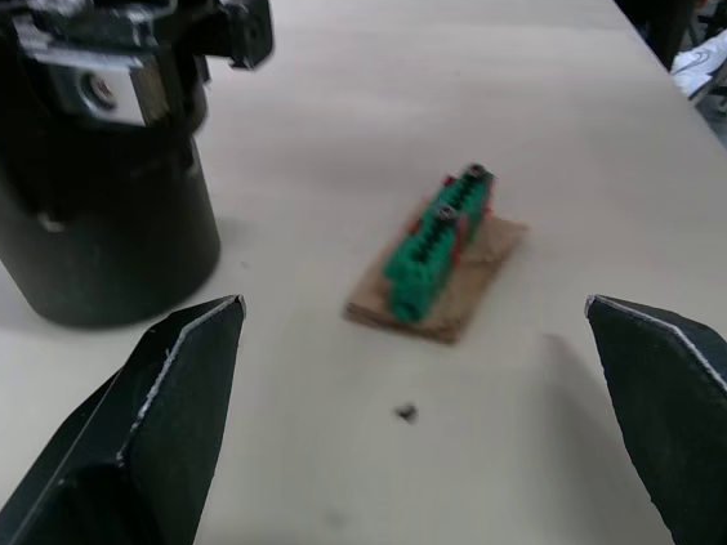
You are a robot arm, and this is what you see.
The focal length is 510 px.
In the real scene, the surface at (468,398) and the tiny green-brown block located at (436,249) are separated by three centimetres, point to point.
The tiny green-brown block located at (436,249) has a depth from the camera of eleven centimetres.
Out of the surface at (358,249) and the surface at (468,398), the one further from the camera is the surface at (358,249).
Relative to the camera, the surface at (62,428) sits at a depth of six centimetres.
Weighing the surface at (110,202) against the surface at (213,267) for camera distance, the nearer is the surface at (110,202).
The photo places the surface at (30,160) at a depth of eight centimetres.
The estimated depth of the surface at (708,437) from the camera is six centimetres.
